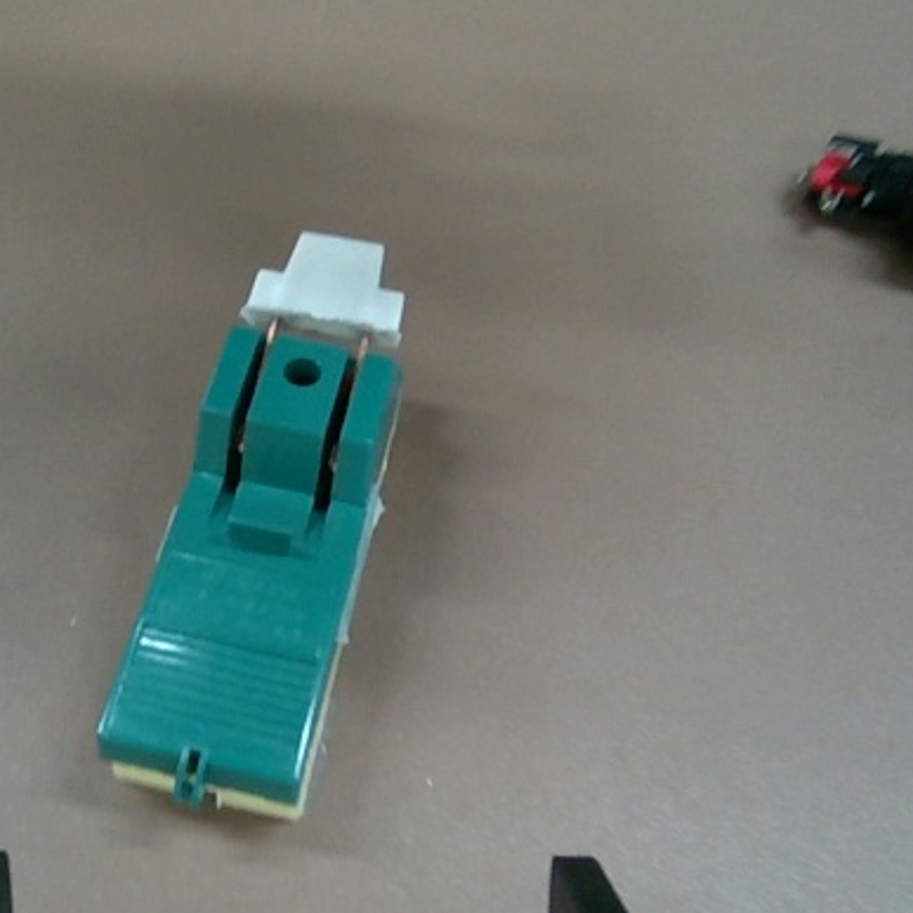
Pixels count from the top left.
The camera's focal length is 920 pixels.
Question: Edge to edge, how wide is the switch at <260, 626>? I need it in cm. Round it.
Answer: 4cm

